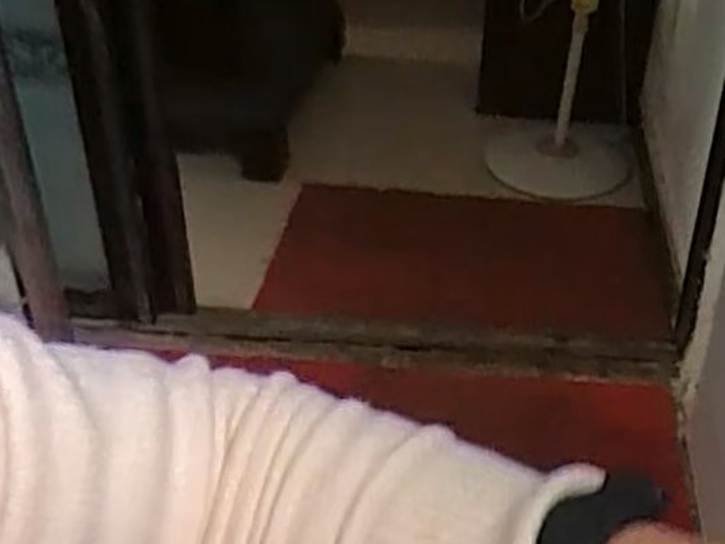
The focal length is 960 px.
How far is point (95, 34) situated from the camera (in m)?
1.89

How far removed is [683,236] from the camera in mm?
2314

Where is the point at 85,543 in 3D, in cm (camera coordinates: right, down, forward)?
(-6.5, 6.6, 25.5)

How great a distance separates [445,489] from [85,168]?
1.82 m

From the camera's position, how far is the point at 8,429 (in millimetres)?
249

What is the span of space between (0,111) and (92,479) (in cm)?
163.6

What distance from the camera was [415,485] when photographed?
0.889ft

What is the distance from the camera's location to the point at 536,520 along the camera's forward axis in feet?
0.81

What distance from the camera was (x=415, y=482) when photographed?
272 mm

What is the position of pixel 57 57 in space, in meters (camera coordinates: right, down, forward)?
(-0.552, -0.402, 1.896)

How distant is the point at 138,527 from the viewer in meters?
0.26

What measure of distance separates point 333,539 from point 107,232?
1.89m

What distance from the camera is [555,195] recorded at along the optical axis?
261.3 centimetres

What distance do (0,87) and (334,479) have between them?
160.4cm

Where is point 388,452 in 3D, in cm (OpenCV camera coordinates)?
(0.9, 5.2, 28.3)

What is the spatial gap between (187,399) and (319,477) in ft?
0.15

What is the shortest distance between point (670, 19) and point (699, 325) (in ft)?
4.13

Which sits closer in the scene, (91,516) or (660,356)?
(91,516)

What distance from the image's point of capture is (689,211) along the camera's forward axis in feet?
7.41
